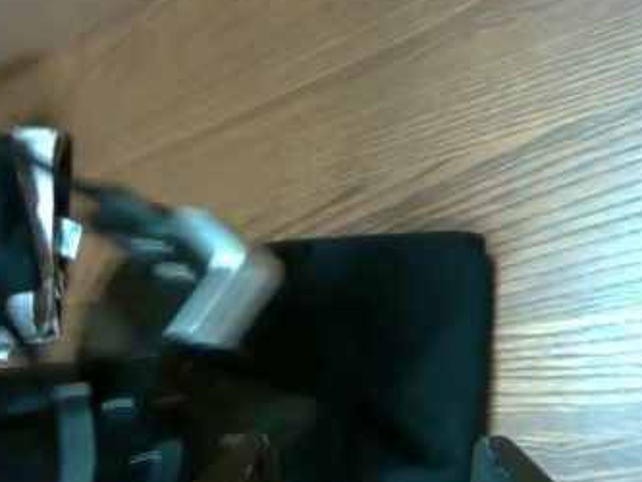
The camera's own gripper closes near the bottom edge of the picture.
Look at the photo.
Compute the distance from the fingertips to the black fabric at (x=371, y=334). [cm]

35.0 cm.

